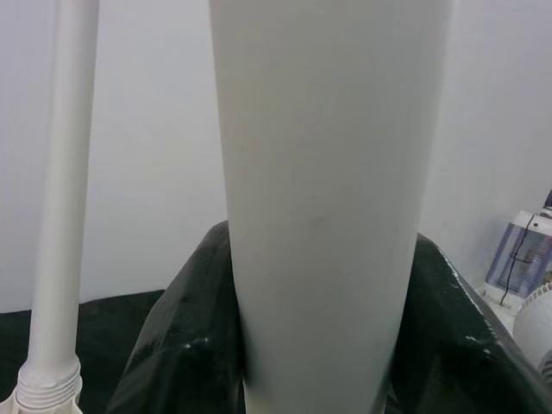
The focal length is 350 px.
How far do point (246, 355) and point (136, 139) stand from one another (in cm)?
41.6

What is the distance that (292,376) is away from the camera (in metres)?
0.062

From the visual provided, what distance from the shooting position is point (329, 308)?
5.7 centimetres

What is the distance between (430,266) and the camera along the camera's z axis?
0.063 m

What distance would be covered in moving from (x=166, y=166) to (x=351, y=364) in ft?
1.448

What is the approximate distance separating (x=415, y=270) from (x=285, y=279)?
25mm

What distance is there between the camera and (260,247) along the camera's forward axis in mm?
57

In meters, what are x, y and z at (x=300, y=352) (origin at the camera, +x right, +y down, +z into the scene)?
(0.003, 0.025, 0.060)

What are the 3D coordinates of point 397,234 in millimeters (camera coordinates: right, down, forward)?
(18, 4, 54)

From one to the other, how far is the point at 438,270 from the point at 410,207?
0.054 feet

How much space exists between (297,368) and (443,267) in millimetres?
32

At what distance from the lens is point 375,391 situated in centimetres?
6.5

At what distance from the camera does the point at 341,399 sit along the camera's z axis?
0.209 ft

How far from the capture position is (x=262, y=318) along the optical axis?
0.061 meters

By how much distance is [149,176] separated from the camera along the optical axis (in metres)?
0.454

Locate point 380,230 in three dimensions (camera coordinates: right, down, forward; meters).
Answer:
(0.015, 0.004, 0.054)

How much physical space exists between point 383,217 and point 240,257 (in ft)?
0.081

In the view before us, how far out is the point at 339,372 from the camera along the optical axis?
6.1cm
